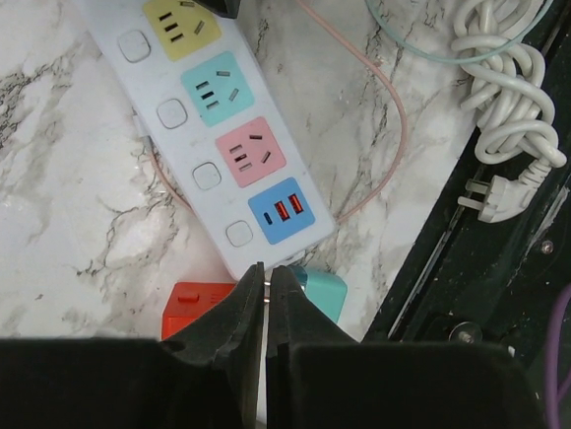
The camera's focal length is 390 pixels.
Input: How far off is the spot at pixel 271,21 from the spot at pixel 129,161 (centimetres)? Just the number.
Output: 13
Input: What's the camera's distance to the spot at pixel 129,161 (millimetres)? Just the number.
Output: 263
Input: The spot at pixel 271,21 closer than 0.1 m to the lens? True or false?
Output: False
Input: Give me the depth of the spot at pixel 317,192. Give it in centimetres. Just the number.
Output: 25
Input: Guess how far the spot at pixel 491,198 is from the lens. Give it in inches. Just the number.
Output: 11
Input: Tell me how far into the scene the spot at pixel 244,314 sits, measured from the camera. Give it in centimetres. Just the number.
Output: 9
